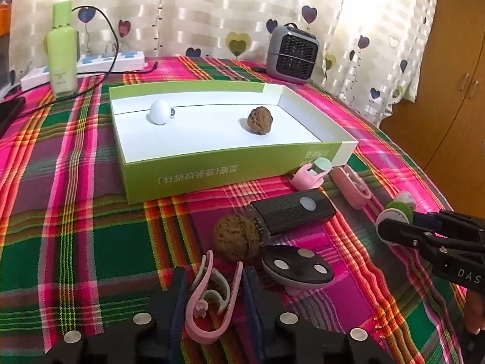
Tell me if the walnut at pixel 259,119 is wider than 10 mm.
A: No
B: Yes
B
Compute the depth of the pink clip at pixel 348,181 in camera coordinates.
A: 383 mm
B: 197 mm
B
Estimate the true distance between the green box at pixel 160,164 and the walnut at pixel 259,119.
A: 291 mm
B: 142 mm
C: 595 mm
B
